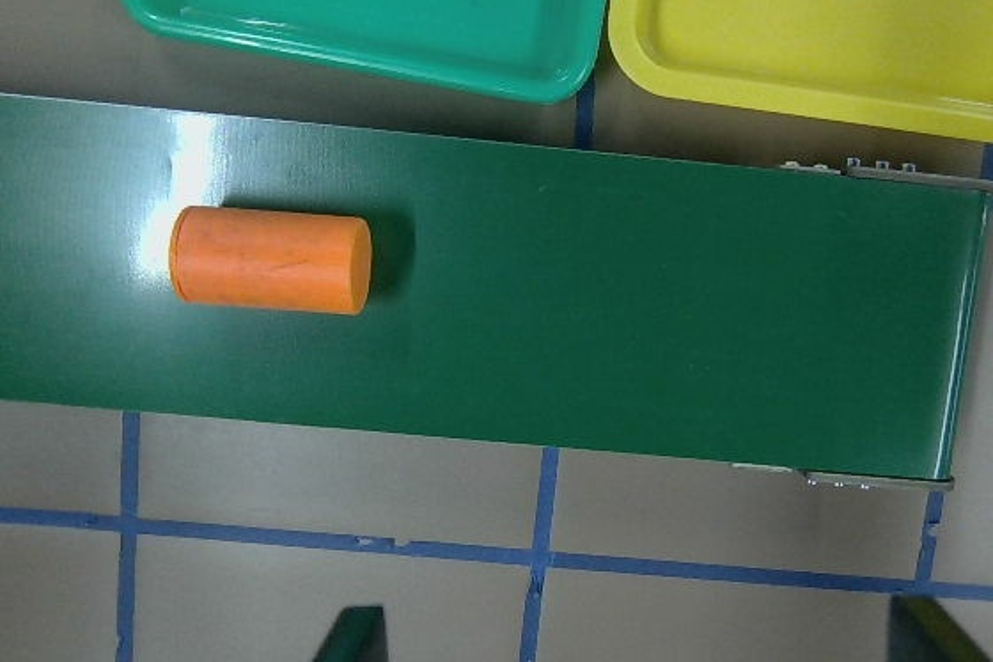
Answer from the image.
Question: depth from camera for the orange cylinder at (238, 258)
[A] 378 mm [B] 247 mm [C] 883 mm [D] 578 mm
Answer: [A] 378 mm

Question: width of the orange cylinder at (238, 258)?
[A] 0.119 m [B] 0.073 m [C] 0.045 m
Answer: [C] 0.045 m

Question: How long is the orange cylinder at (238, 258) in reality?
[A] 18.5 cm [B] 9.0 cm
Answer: [B] 9.0 cm

